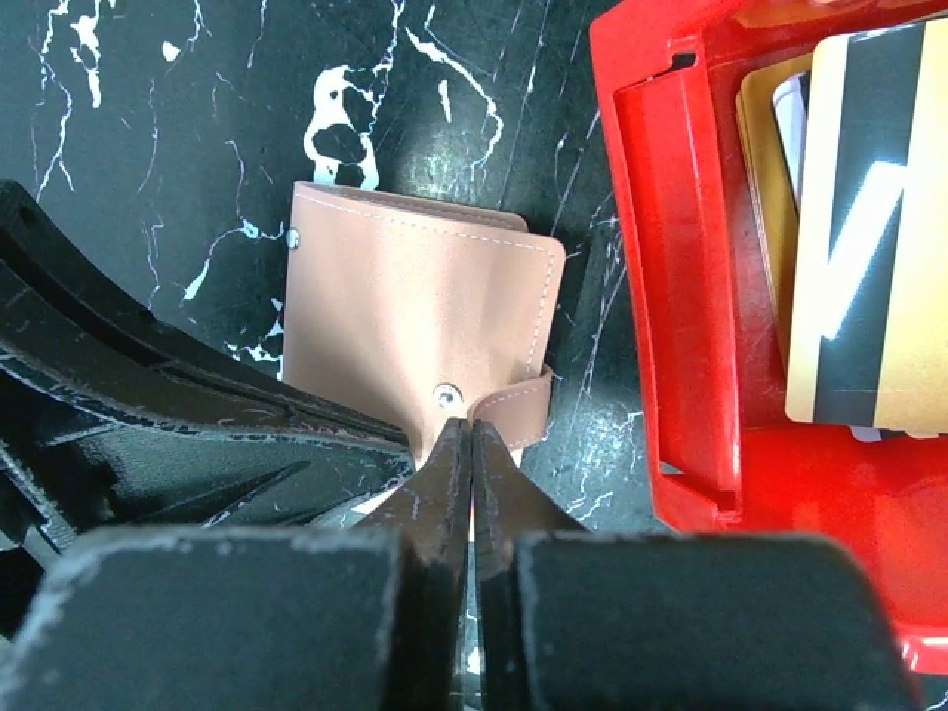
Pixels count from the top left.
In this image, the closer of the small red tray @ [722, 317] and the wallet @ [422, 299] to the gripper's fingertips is the wallet.
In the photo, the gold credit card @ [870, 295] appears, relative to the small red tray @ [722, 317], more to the right.
